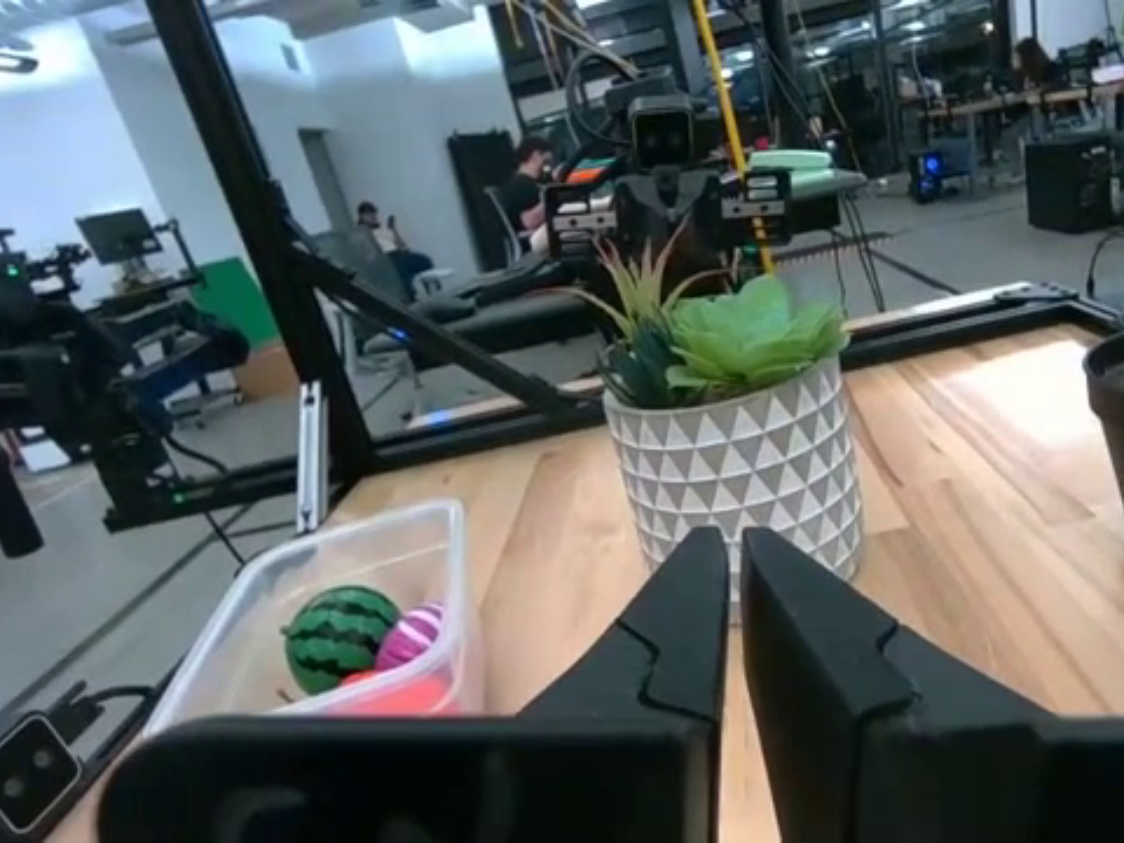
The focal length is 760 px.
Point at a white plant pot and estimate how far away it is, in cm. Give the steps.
Location: (738, 464)
Edges: (631, 503), (855, 470)
Size in pixels = sqrt((855 - 631)**2 + (503 - 470)**2) = 226 px
Actual size ~ 12.3 cm
Distance = focal length * actual size / size in pixels = 760 * 12.3 / 226 = 41.4 cm
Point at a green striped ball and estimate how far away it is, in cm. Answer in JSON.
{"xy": [338, 628], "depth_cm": 39.2}
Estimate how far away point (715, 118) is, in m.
0.575
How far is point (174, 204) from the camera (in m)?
4.117
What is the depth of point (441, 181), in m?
4.861
